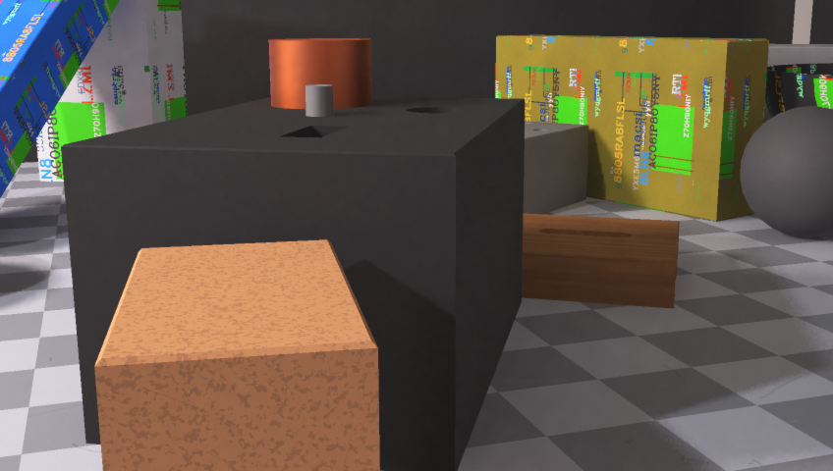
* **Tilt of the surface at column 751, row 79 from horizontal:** 90 degrees
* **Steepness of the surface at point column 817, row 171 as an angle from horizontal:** 79 degrees
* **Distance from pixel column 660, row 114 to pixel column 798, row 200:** 10 centimetres
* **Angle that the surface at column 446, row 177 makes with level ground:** 90 degrees
